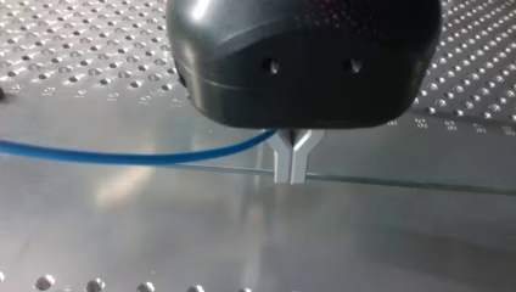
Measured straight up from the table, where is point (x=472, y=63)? 0.0 cm
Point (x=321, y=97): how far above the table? 9.8 cm
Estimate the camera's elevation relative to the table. 14.8 cm
